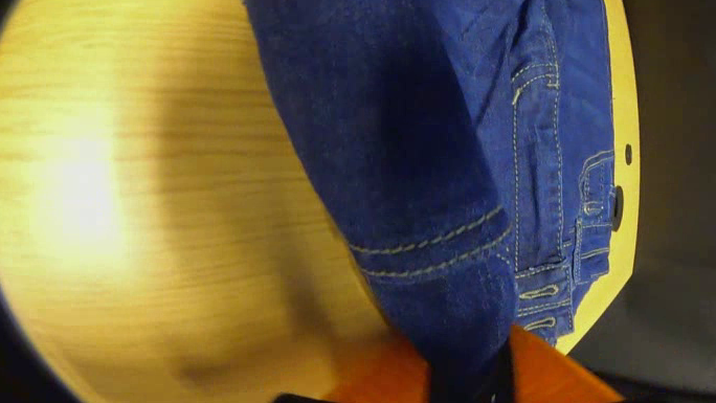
Distance of the surface at <235, 115> from camera < 3 inches?
Answer: no
Distance of the surface at <337, 280> from camera < 2 inches?
Answer: no
Distance of the surface at <575, 174> from camera < 3.1 inches?
Answer: no
Distance of the surface at <202, 171> from camera < 8 inches?
Answer: yes
Distance of the surface at <649, 83> from camera < 7.5 inches?
Answer: no
Distance of the surface at <676, 139> from camera < 5.1 inches?
Answer: no
please estimate depth for the surface at <675, 48>
Round it. Tell me briefly.
Answer: Depth: 9 inches.
Measure the surface at <675, 48> to the surface at <202, 171>, straight line. Round it. Answer in a sentence.
Answer: I get 19 inches.
